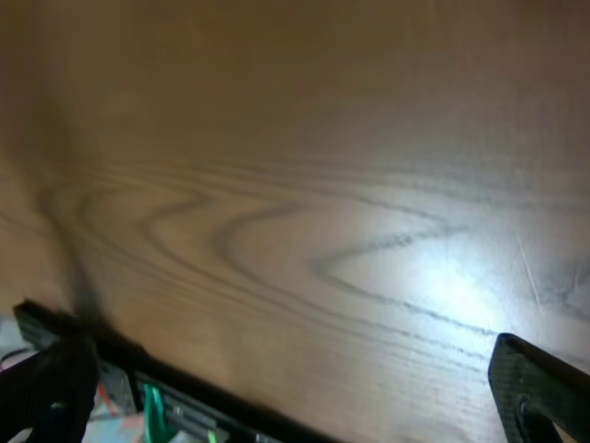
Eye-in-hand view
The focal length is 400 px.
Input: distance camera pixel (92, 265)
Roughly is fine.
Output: roughly 46 cm
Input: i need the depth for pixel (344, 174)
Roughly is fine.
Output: roughly 25 cm
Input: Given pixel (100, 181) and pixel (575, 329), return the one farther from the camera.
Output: pixel (100, 181)
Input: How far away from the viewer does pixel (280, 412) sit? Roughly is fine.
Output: roughly 36 cm
